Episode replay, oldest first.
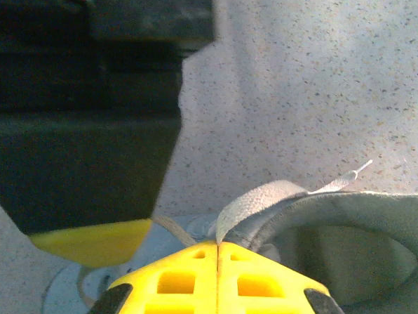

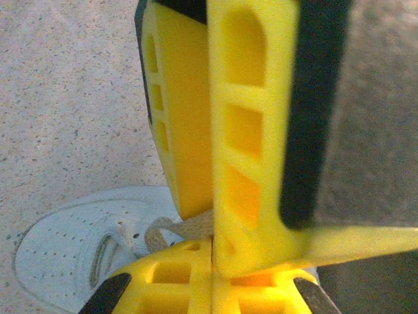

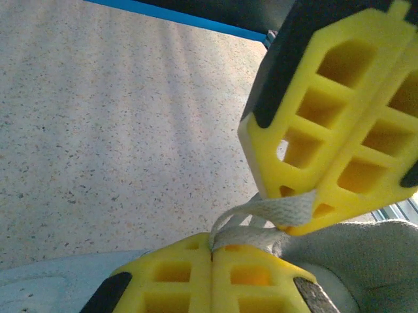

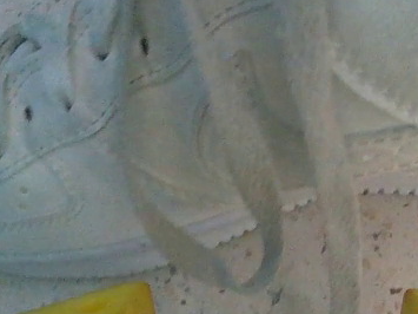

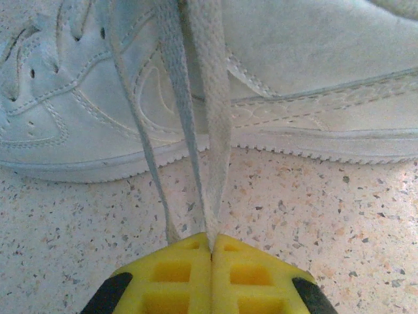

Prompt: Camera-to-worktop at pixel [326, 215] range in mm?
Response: Approx. 130 millimetres

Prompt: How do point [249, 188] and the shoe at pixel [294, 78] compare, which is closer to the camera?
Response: The shoe at pixel [294, 78]

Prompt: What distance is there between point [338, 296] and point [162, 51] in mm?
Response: Approx. 129 millimetres

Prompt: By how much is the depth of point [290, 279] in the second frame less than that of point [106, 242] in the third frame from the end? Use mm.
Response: 129 millimetres

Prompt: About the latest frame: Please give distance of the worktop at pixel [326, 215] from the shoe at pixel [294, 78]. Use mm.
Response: Approx. 84 millimetres

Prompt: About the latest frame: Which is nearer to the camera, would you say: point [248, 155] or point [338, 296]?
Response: Point [338, 296]

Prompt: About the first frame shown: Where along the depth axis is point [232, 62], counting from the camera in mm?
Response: Approx. 307 millimetres

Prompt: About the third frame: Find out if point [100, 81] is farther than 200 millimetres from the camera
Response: Yes

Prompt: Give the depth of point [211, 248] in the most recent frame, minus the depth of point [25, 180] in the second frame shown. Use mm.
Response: -162 millimetres

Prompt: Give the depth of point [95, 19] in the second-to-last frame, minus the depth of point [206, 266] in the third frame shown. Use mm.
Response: 31 millimetres

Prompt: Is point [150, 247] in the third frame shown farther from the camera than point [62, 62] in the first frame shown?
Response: Yes

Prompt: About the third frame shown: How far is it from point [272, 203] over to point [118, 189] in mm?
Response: Approx. 183 millimetres

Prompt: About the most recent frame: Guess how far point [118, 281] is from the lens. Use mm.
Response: Approx. 61 millimetres

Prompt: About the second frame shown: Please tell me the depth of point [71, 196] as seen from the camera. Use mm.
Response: Approx. 231 millimetres

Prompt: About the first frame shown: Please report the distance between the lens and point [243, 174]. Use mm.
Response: Approx. 256 millimetres

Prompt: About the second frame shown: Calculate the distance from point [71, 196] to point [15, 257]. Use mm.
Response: Approx. 72 millimetres

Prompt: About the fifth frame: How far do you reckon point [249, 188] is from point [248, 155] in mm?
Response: Approx. 19 millimetres

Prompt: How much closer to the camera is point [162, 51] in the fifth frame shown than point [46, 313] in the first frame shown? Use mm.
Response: 135 millimetres

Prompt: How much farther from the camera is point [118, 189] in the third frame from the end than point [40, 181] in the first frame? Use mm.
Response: 150 millimetres

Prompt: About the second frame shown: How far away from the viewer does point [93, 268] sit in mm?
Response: Approx. 139 millimetres

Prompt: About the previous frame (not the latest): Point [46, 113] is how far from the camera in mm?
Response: Approx. 109 millimetres

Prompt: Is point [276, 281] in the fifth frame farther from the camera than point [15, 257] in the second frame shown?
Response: No

